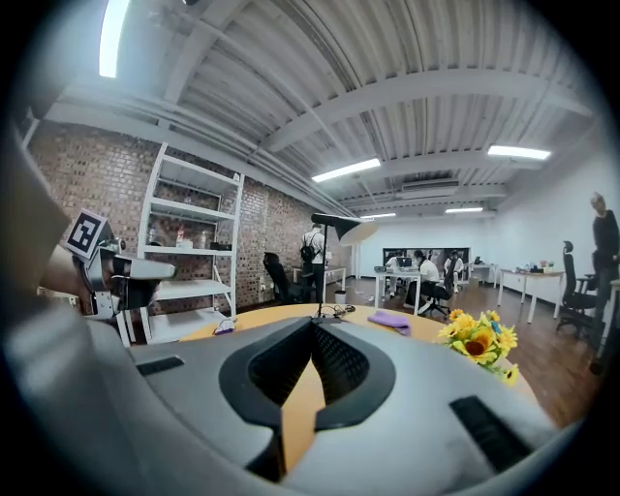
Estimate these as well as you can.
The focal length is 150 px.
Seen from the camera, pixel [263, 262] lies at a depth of 7.1 feet.
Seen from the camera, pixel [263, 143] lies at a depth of 6.8 feet.
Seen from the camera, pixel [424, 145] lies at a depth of 6.0 feet.
